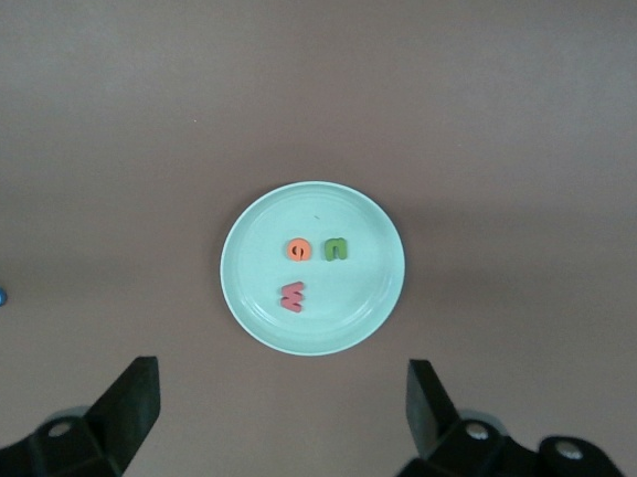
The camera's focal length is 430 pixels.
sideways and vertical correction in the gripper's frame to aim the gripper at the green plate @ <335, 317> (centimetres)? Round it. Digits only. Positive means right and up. (4, -10)
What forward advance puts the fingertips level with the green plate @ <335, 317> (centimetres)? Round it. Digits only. 32
